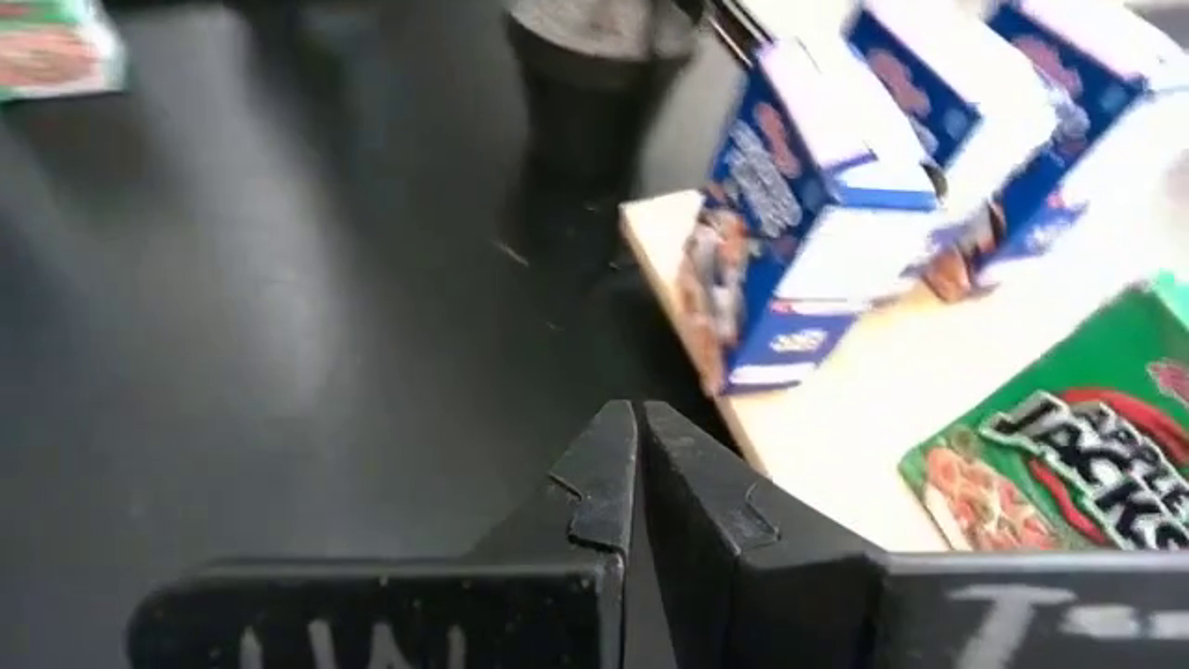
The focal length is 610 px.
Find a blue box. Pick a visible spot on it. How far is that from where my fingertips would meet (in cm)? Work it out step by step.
Where the fingertips would meet: at (650, 438), depth ≈ 10.9 cm
Blue box: at (820, 220), depth ≈ 17.6 cm
Forward = object depth − fingertip depth = 17.6 − 10.9 = 6.7 cm
Right of the fingertips ≈ 5.6 cm
Down from the fingertips ≈ -5.2 cm
Total distance = √(forward² + right² + down²) = √(6.7² + 5.6² + (-5.2)²) = 10.2 cm
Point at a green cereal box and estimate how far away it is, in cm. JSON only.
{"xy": [1054, 471], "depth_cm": 18.9}
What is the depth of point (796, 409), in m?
0.265
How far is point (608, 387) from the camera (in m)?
0.310
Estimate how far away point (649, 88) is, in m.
0.331
